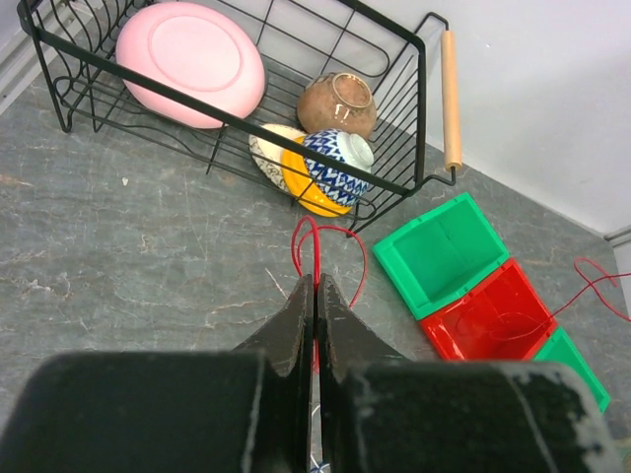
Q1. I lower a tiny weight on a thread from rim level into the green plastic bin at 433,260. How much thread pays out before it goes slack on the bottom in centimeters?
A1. 8

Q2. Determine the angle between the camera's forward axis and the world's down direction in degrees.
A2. 35

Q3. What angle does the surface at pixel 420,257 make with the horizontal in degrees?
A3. 1

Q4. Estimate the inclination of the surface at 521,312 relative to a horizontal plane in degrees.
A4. 90

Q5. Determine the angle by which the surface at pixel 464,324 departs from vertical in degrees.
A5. 89

